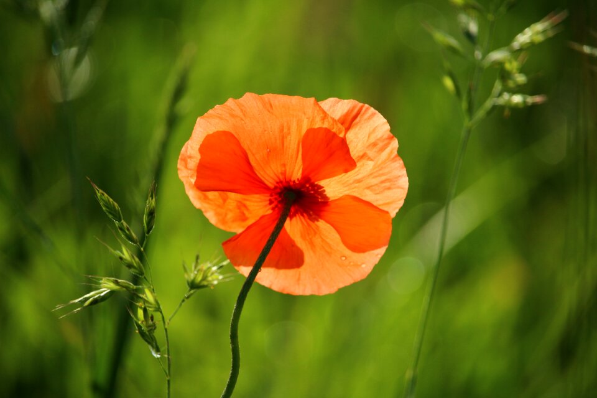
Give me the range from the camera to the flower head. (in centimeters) Looks like 27.5cm.
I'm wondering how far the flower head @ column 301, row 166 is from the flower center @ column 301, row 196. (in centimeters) Approximately 1.3cm.
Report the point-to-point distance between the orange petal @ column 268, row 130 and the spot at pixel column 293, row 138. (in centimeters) Roughly 0.9cm.
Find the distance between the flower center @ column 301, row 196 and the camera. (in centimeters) I'd say 28.4cm.
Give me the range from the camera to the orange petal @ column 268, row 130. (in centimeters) Looks like 26.3cm.
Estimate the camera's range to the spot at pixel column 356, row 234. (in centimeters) Roughly 26.9cm from the viewpoint.
